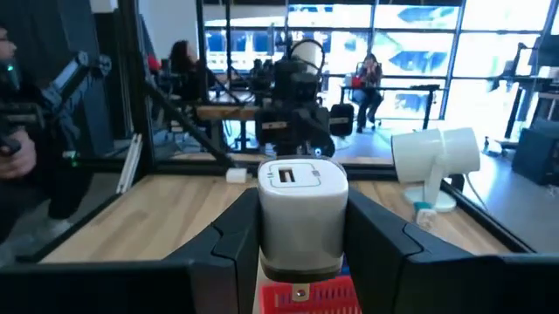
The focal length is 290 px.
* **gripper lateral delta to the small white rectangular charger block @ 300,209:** left 0.003 meters
